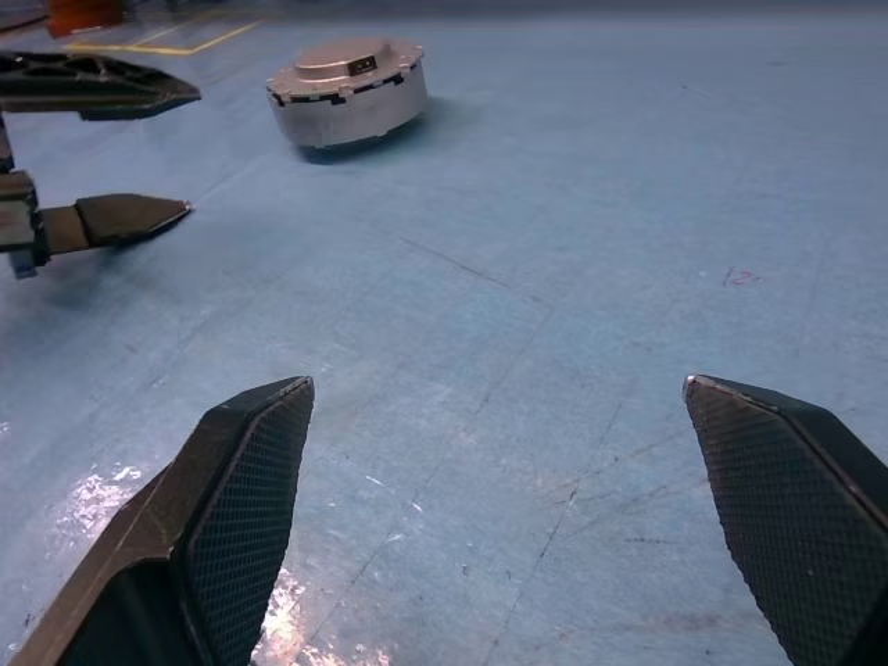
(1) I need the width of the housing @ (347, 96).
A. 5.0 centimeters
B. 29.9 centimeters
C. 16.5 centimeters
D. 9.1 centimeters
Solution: D.
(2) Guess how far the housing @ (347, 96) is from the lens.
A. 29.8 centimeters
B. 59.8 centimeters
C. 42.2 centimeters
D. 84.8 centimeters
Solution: A.
